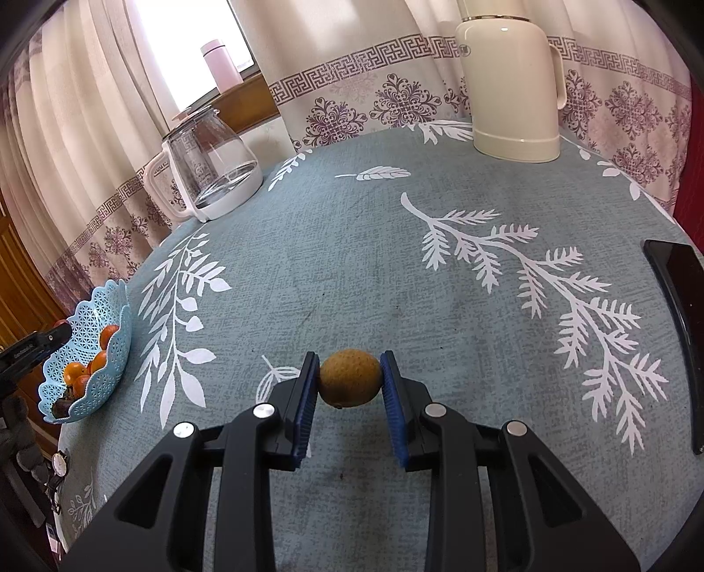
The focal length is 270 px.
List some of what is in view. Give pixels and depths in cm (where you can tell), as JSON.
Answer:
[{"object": "brown kiwi", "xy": [350, 377], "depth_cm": 10.2}, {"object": "teal tablecloth", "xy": [396, 273], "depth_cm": 18.6}, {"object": "cream thermos jug", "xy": [510, 83], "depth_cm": 19.1}, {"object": "black phone", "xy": [679, 317]}, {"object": "wristwatch", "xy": [60, 463]}, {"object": "basket", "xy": [88, 352]}]

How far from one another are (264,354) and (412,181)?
0.732ft

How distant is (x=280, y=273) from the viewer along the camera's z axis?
234mm

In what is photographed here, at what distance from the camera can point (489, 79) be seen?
0.671 feet

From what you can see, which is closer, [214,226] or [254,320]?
[254,320]

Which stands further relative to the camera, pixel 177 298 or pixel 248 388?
pixel 177 298

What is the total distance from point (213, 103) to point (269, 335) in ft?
2.090

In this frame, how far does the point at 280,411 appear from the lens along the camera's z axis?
3.03 inches

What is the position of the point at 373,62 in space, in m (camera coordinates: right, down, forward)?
(0.046, -0.442, 0.386)

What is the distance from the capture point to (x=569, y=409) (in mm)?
87

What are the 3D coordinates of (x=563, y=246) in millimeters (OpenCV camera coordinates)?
(155, -32, 149)

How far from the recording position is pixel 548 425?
0.286 feet

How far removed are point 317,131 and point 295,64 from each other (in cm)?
16.1

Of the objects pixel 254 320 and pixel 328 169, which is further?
pixel 328 169

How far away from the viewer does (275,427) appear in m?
0.071

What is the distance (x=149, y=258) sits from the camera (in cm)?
40.8

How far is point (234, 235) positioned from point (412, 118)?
1.352 feet

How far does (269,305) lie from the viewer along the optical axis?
210mm
